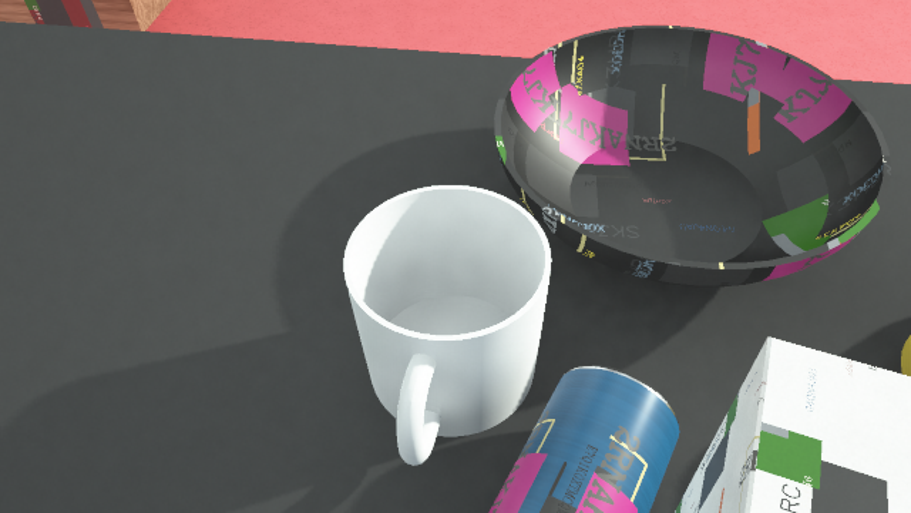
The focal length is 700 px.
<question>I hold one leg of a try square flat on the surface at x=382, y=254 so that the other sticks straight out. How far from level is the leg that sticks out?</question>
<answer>Approximately 1 deg.</answer>
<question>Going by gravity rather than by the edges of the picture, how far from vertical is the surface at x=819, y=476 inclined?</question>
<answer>Approximately 90 deg.</answer>
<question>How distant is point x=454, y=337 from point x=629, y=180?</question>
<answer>Approximately 20.6 cm.</answer>
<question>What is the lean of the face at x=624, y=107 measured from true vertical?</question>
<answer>Approximately 50 deg.</answer>
